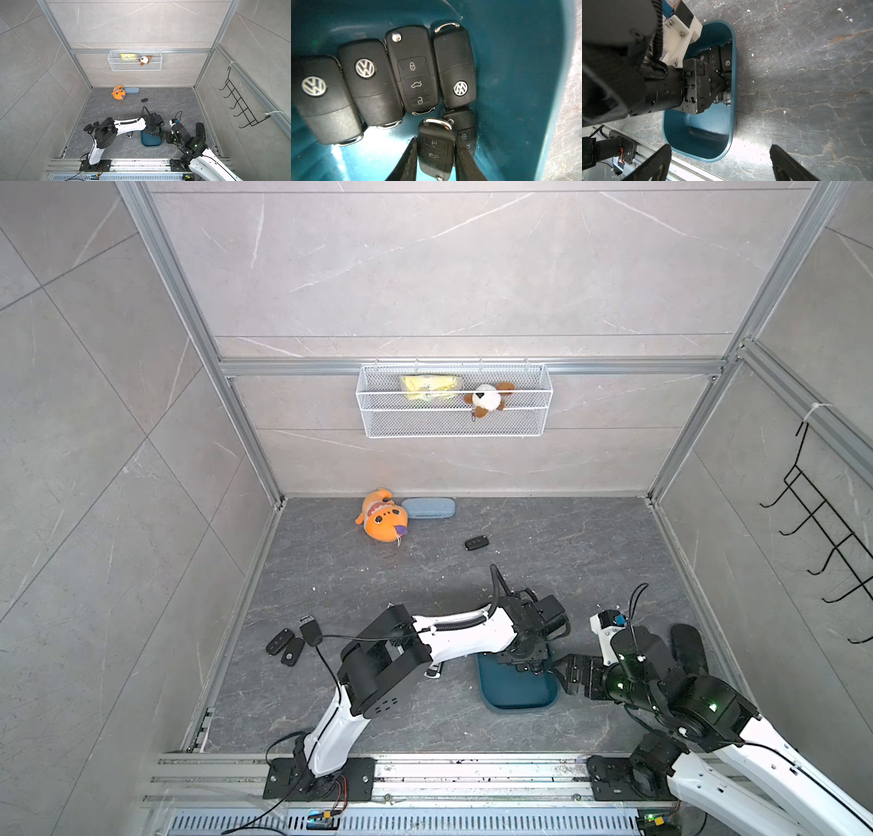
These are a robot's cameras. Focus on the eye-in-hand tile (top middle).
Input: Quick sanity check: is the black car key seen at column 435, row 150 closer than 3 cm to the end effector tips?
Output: Yes.
